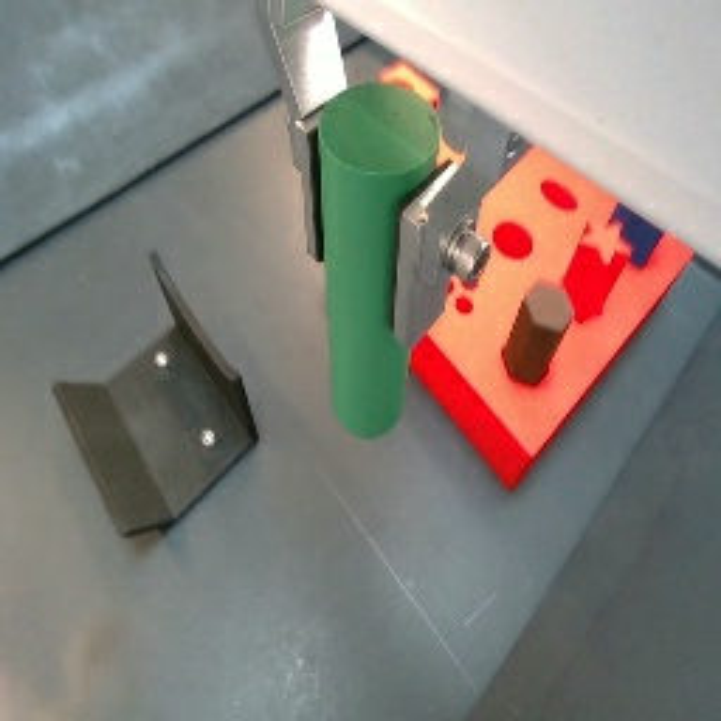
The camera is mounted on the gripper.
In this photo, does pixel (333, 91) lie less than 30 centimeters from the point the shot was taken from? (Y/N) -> Y.
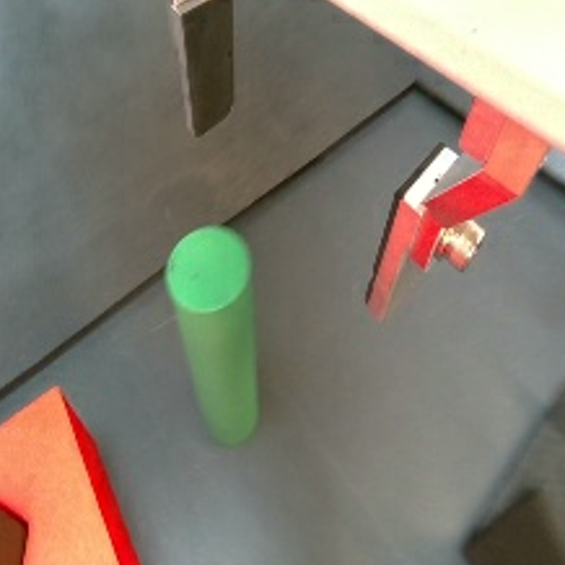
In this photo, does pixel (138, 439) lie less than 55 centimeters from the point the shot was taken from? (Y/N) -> Y.
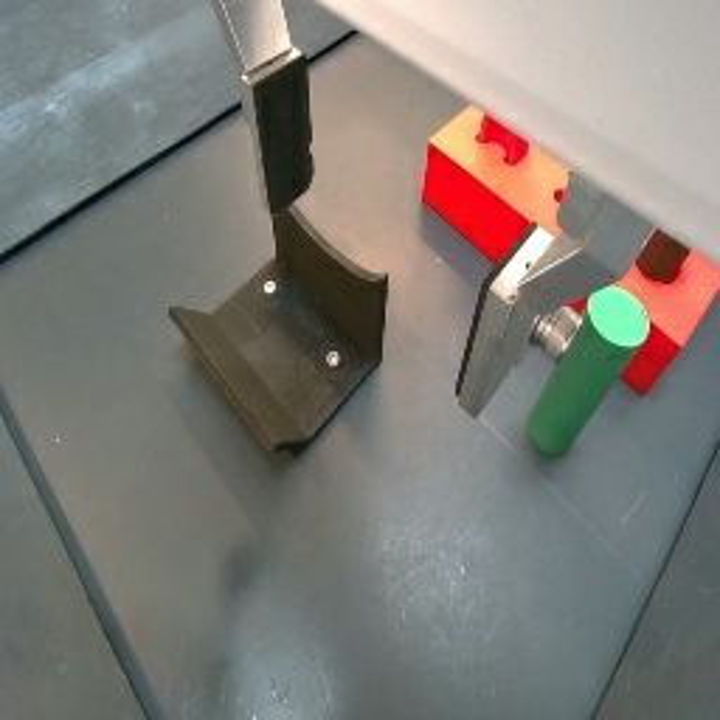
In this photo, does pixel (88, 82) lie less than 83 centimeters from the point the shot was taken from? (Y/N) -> Y.
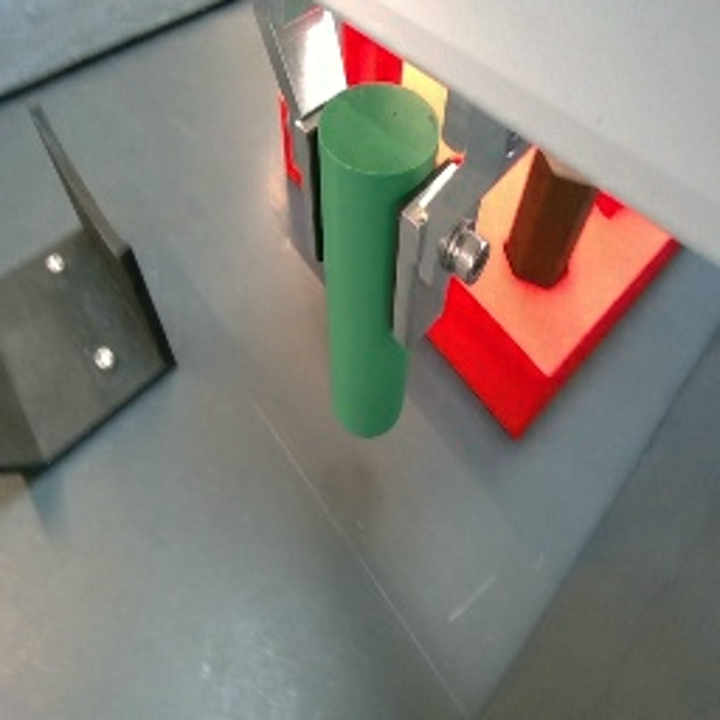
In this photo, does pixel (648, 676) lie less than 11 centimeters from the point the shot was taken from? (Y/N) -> N.
